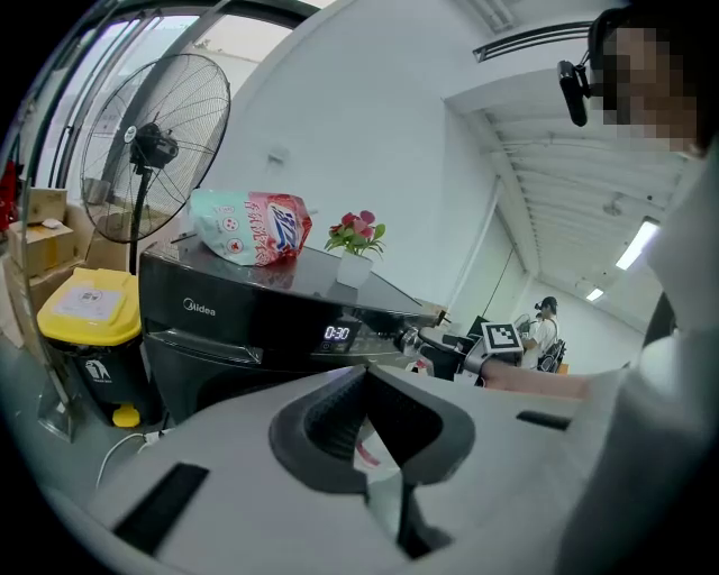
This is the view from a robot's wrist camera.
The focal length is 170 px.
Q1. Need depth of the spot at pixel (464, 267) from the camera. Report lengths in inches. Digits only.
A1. 67.2

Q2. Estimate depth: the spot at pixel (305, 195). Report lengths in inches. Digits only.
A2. 33.0

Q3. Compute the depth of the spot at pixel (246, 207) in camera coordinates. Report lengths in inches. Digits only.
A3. 9.0

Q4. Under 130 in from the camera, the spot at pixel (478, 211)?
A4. Yes

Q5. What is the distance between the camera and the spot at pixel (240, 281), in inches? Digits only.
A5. 7.2

